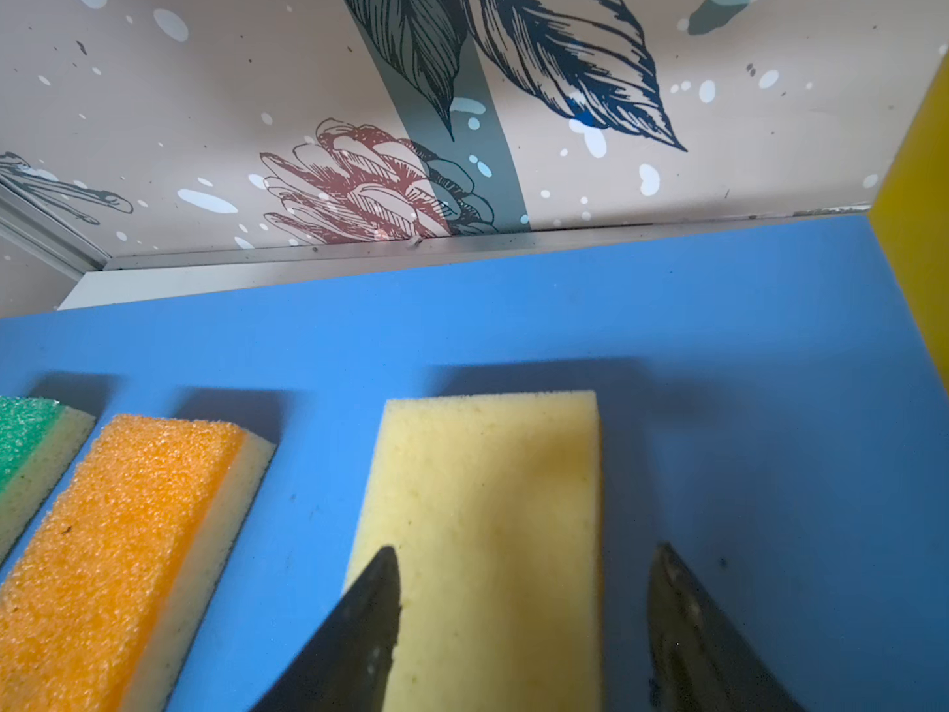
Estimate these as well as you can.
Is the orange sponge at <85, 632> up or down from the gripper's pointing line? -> Down
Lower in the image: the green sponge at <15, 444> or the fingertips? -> The fingertips
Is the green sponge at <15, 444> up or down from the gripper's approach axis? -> Down
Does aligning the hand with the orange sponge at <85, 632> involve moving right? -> No
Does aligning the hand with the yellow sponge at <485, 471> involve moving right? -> No
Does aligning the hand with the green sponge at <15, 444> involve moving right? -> No
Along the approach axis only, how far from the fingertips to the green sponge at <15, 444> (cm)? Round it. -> 9 cm
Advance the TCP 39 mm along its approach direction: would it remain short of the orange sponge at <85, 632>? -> No
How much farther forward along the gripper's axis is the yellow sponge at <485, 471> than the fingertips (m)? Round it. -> 0.03 m
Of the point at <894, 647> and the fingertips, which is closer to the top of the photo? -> The fingertips
